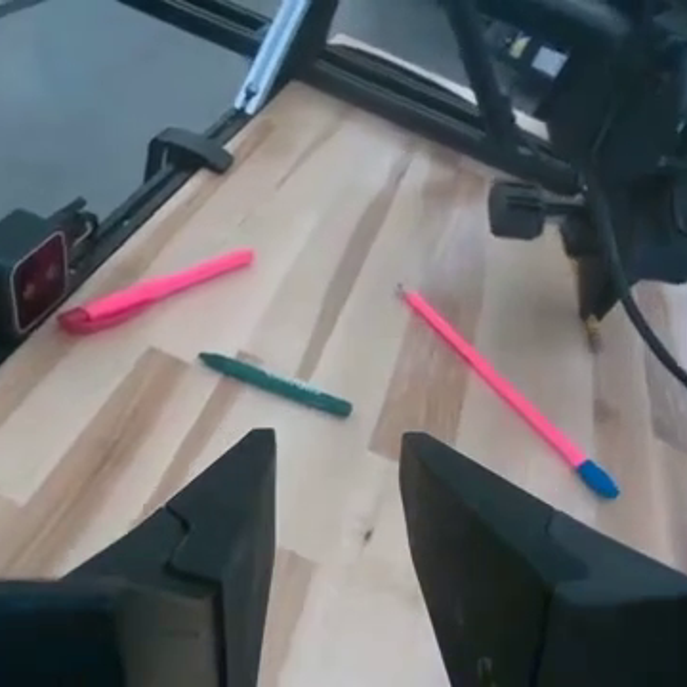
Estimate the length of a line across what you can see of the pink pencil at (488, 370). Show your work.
Real size ≈ 18.1 cm
Opposite edges: (409, 291), (615, 497)
Size in pixels = √((615 - 409)² + (497 - 291)²) = 291 px
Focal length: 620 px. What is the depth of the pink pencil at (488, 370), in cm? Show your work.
Distance from the camera = focal length · real size / size in pixels = 620 · 18.1 / 291 = 38.6 cm
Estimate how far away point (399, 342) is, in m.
0.400
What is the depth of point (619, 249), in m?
0.382
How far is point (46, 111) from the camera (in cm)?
203.3
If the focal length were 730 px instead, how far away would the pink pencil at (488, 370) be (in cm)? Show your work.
Distance from the camera = focal length · real size / size in pixels = 730 · 18.1 / 291 = 45.4 cm
